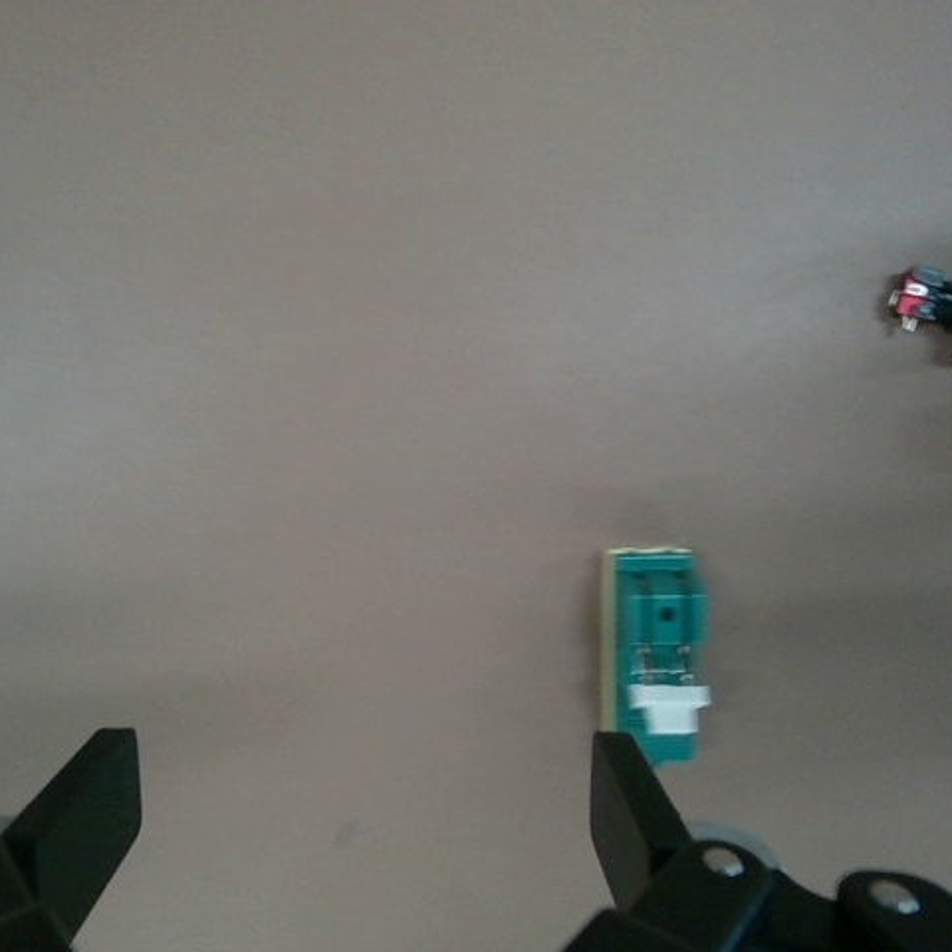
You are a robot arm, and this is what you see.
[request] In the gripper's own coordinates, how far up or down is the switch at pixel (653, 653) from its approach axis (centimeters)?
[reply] Down: 5 centimeters
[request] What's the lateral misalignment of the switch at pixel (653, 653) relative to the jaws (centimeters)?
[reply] Right: 14 centimeters
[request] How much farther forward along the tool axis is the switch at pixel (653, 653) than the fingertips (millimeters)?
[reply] Roughly 243 millimeters
